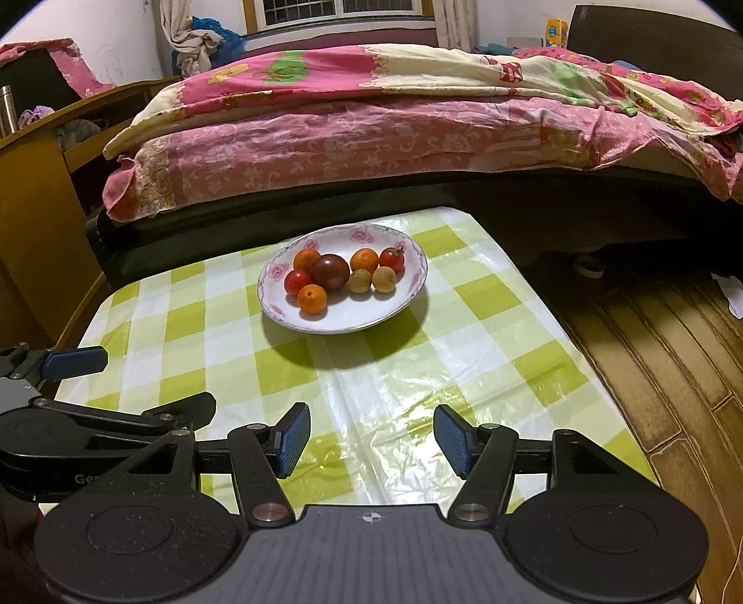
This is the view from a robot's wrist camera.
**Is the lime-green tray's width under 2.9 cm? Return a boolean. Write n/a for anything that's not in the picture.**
n/a

